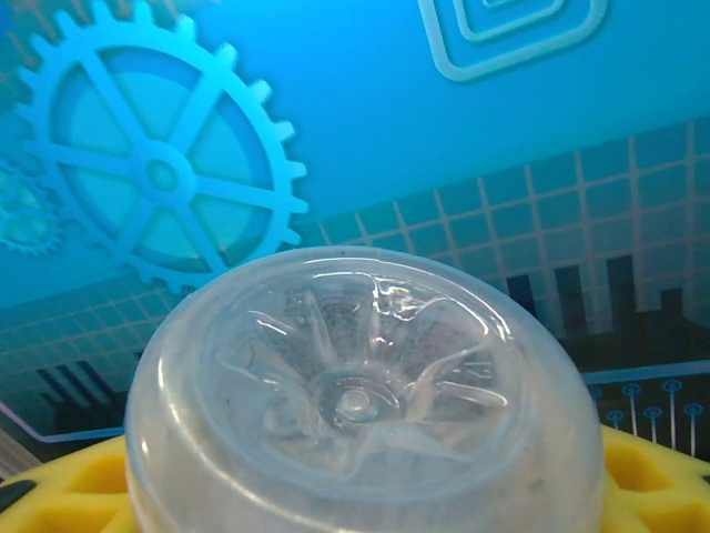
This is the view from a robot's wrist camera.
Question: What is the true 3D distance from the spot at (99, 319) to the spot at (250, 363)?
[1] 22 inches
[2] 12 inches
Answer: 1

Question: Need to know the nearer one: the spot at (188, 71) or the spot at (99, 319).
[1] the spot at (99, 319)
[2] the spot at (188, 71)
Answer: 2

Question: Camera-to-spot at (14, 343) range?
[1] 24 inches
[2] 5 inches
[3] 11 inches
[4] 2 inches
Answer: 1

Question: How far does the spot at (240, 325) lie from the point of view of this shot?
[1] 1 inch
[2] 2 inches
[3] 3 inches
[4] 6 inches
Answer: 3

Question: the spot at (195, 267) vs the spot at (250, 363), which is further away
[1] the spot at (195, 267)
[2] the spot at (250, 363)
Answer: 1

Question: Depth reading at the spot at (628, 74)?
[1] 12 inches
[2] 24 inches
Answer: 1

Question: Length of the straight line joining the spot at (628, 74) and the spot at (240, 325)?
[1] 13 inches
[2] 26 inches
Answer: 1

